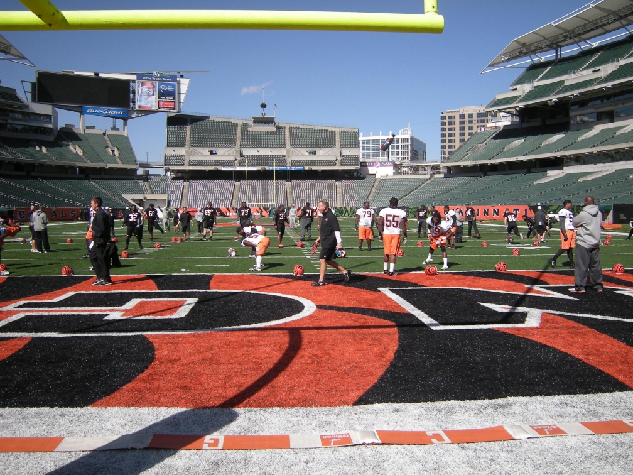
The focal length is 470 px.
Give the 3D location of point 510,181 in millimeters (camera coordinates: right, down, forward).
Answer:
(20406, -5854, 49246)

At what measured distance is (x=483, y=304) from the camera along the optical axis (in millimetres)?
8113

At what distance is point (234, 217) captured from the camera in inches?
2084

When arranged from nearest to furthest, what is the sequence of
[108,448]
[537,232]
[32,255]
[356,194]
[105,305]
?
[108,448] < [105,305] < [32,255] < [537,232] < [356,194]

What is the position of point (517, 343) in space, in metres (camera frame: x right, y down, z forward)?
(2.52, 1.33, 5.87)

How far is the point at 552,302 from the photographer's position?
8.21 metres

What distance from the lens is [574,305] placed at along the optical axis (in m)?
7.98

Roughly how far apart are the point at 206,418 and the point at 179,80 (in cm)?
6155

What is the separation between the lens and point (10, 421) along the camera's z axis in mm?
3778

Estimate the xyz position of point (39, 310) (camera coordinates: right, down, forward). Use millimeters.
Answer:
(-4590, 1214, 7748)

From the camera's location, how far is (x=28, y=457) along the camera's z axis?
129 inches

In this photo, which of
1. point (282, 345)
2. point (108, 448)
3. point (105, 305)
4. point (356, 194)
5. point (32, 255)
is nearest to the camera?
point (108, 448)

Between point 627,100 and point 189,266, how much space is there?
149 feet

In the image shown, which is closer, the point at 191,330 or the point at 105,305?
the point at 191,330

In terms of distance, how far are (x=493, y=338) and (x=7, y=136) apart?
2526 inches

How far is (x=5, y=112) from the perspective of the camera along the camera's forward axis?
181ft

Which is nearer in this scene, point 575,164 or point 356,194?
point 575,164

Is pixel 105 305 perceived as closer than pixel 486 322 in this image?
No

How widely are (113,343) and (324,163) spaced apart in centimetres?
6238

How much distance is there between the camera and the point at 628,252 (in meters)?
16.4

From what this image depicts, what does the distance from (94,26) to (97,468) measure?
10.7ft

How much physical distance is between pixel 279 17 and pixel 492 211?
41336mm

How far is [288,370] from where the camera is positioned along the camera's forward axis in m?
4.97
